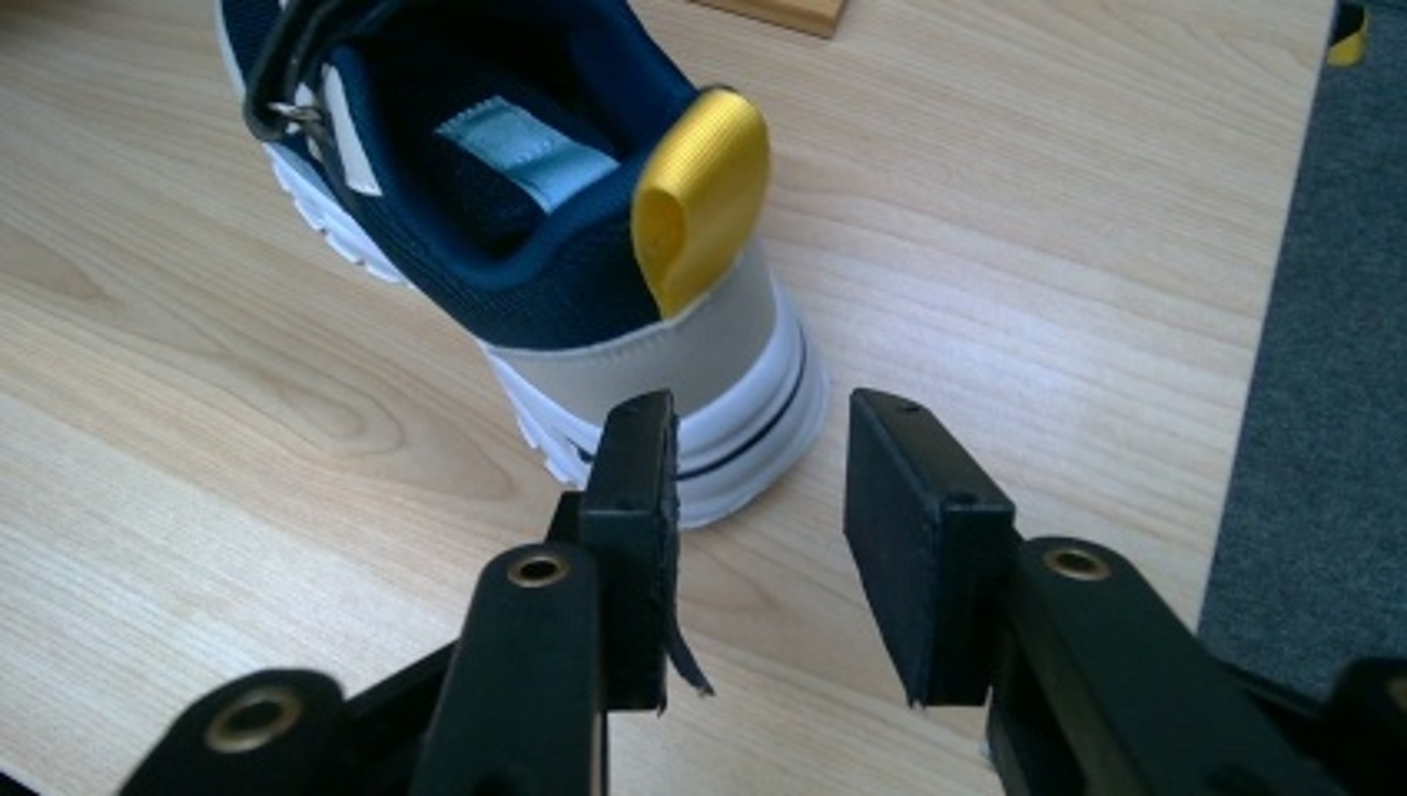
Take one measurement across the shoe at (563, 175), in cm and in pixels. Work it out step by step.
Real span ≈ 7.1 cm
Endpoints: (435, 300), (676, 67)
Span in pixels = √((676 − 435)² + (300 − 67)²) = 335 px
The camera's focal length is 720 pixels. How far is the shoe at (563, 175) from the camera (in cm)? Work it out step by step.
Depth = focal length × real span ÷ span in pixels = 720 × 7.1 ÷ 335 = 15.3 cm
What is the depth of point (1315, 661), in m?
0.74
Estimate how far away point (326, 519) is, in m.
0.20
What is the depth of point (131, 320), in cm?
22.8
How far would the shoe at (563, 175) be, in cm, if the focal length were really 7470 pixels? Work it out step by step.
Depth = focal length × real span ÷ span in pixels = 7470 × 7.1 ÷ 335 = 158.3 cm
